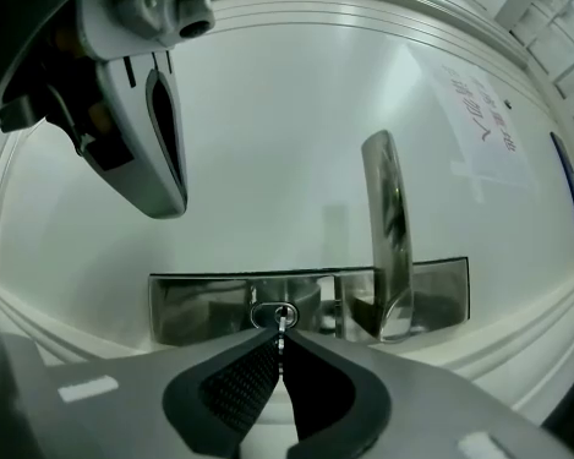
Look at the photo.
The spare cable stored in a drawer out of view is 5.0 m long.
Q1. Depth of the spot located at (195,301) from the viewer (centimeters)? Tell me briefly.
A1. Depth: 14.4 cm.

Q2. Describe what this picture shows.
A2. A robot gripper is holding a key at the lock of a pale door that has a shiny handle and a paper sign with red writing, with another robot gripper at the upper left.

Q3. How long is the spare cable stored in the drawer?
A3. The spare cable is 5.0 m long.

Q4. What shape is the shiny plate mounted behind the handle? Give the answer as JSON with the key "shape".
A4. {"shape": "rectangle"}

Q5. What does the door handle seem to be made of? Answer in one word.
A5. Metal

